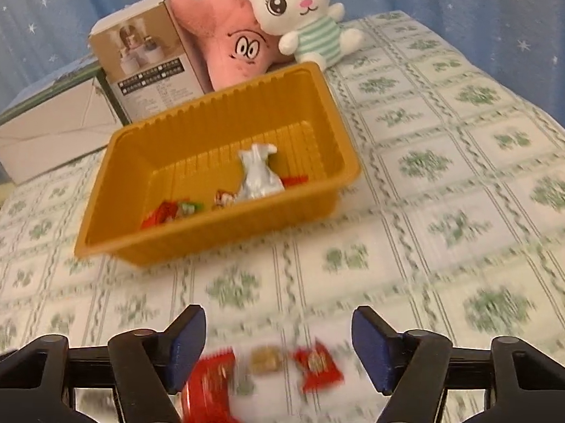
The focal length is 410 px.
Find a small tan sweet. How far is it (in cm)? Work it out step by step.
Location: (266, 360)
Edge pixels: (249, 360), (284, 360)
Size in the image = 284 - 249 = 35 px
Real size: about 2.5 cm
Depth = focal length * real size / size in the image = 410 * 2.5 / 35 = 29.3 cm
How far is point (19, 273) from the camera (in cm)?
46.6
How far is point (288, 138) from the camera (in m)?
0.47
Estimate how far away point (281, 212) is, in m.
0.35
